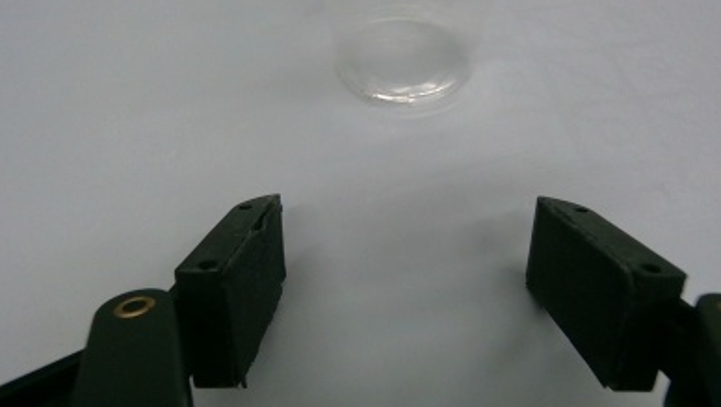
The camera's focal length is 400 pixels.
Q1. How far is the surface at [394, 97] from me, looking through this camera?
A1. From the viewpoint of this photo, the surface at [394, 97] is 6 in away.

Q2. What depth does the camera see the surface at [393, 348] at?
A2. In this image, the depth of the surface at [393, 348] is roughly 4 in.

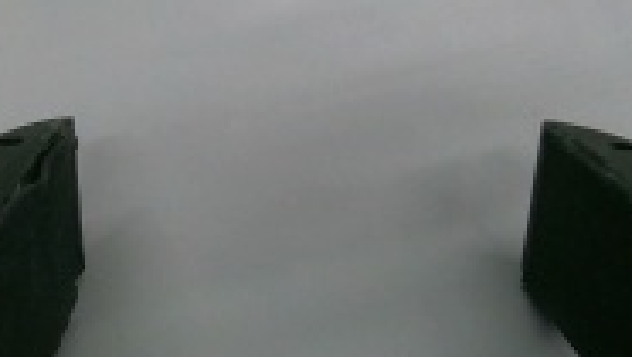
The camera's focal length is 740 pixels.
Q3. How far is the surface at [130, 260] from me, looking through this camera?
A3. From the viewpoint of this photo, the surface at [130, 260] is 5 in away.

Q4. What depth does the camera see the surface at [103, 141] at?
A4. In this image, the depth of the surface at [103, 141] is roughly 5 in.

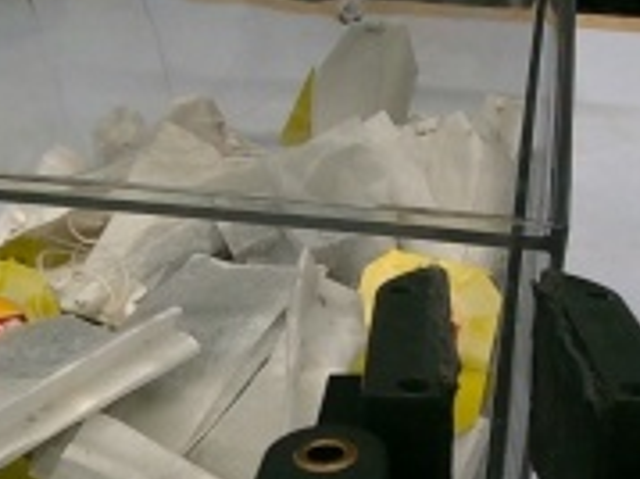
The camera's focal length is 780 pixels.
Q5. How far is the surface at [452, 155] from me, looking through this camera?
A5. From the viewpoint of this photo, the surface at [452, 155] is 7 in away.

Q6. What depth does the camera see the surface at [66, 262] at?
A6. In this image, the depth of the surface at [66, 262] is roughly 7 in.

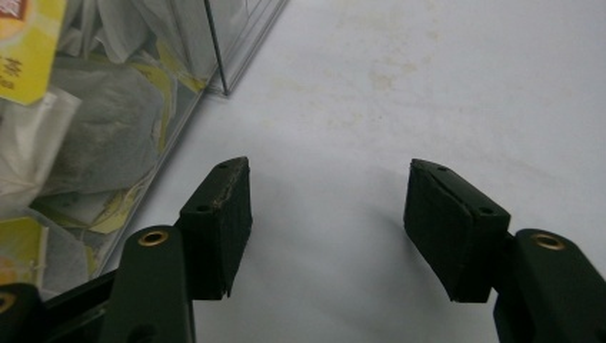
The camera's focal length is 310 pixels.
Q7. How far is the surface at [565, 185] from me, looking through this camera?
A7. From the viewpoint of this photo, the surface at [565, 185] is 5 in away.

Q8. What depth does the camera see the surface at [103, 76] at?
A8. In this image, the depth of the surface at [103, 76] is roughly 3 in.

